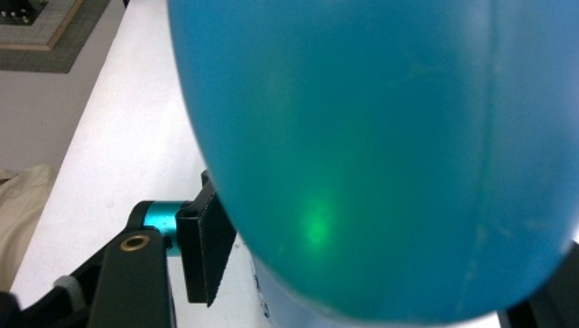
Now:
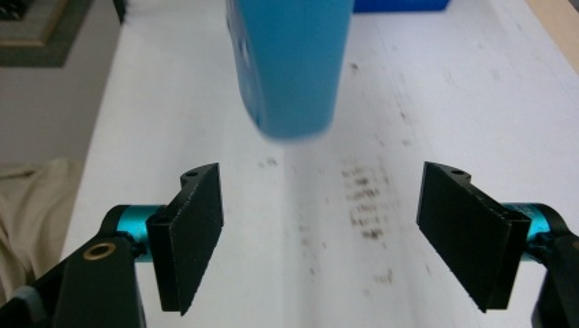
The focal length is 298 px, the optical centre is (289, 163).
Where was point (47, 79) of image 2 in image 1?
[49, 84]
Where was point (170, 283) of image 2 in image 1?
on the gripper
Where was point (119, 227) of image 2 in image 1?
on the gripper
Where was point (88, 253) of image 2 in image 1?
on the gripper
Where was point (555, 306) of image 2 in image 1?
on the gripper
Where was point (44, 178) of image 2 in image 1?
[19, 187]
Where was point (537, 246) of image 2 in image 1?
on the gripper
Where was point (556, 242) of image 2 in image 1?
on the gripper
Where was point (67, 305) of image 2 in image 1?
on the gripper
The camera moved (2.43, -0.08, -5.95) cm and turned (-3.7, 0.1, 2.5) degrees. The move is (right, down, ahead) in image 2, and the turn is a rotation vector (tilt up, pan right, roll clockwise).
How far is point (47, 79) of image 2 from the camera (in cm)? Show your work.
Same point in image 1: (49, 84)
Lens distortion: small
Corrected for the turn = (49, 84) rotated by (3.7, -0.1, -2.5) degrees = (40, 74)
Shift in x = 40 - 47 = -7 px, too small to triangulate
Depth by eye ≈ 115.2 cm
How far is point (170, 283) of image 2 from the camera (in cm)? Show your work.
Same point in image 1: it moves with the camera, so can't triangulate
Depth by eye ≈ 6.8 cm
